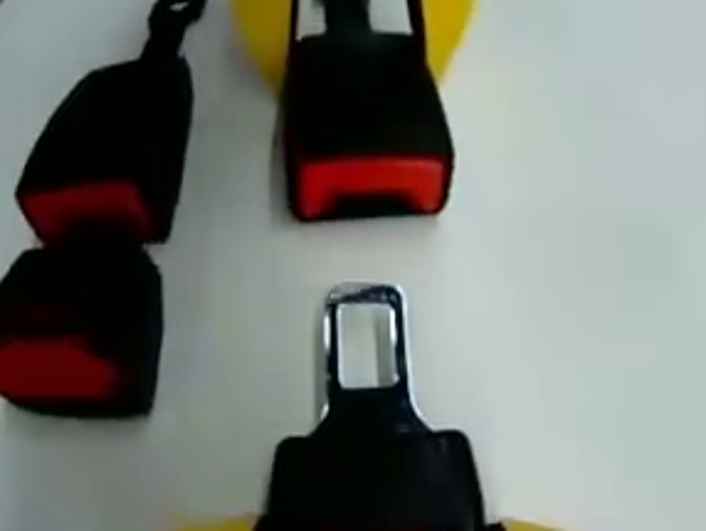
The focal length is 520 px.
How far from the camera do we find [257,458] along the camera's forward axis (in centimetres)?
13.4

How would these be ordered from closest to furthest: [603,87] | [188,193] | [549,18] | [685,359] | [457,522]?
[457,522] < [685,359] < [188,193] < [603,87] < [549,18]

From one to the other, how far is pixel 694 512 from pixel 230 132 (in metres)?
0.206

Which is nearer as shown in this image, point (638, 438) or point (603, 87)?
point (638, 438)

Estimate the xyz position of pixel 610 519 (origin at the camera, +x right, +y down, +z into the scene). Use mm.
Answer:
(73, 71, 122)

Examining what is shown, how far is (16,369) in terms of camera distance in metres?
0.116

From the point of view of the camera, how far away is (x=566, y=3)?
239 mm

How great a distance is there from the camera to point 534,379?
0.143m

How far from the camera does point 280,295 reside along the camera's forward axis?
15.7cm

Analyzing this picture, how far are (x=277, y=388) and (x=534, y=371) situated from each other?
0.075 meters

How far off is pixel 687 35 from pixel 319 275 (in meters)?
0.255

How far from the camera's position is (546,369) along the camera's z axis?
0.475ft

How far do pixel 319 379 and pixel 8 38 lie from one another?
27.3 centimetres

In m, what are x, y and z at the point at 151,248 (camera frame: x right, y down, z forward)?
(-0.067, -0.006, 0.166)

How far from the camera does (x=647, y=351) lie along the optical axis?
14.6 cm

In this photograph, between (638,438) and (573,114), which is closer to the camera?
(638,438)

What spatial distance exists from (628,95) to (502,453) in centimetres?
16.9

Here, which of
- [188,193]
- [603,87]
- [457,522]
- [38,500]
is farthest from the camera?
[603,87]

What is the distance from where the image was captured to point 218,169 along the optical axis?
181mm

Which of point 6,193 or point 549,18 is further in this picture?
point 549,18

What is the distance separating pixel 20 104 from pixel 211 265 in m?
0.146

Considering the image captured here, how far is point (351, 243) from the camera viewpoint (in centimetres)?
16.6

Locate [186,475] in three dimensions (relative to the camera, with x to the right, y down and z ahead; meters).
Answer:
(-0.046, 0.057, 0.131)
